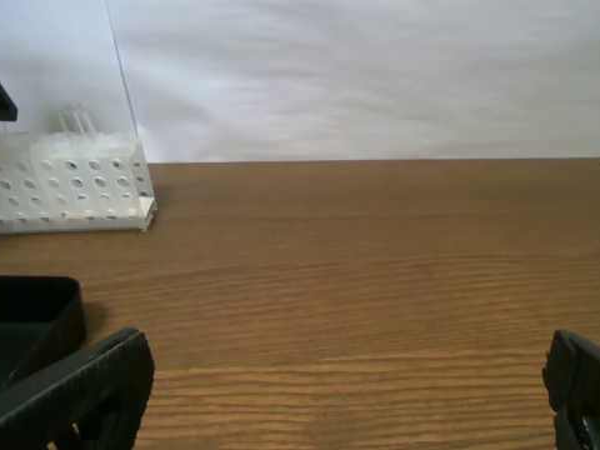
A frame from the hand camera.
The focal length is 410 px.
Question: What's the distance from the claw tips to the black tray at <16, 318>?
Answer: 35.1 centimeters

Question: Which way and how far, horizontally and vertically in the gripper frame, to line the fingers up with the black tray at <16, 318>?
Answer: 26.9 centimeters left, 14.4 centimeters down

